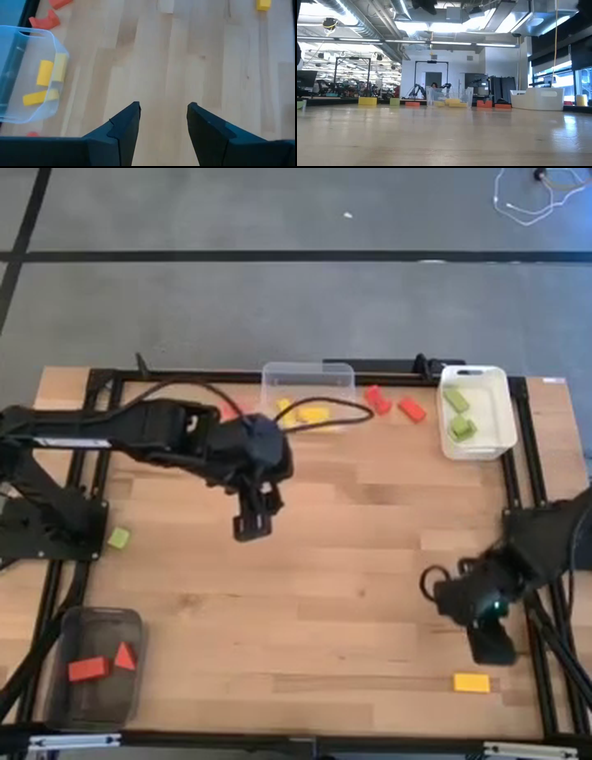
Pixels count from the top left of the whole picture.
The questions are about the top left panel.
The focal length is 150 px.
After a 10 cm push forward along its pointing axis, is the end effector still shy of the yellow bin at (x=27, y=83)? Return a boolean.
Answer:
True
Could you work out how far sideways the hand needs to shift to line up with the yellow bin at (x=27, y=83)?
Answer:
Left by 32.3 cm.
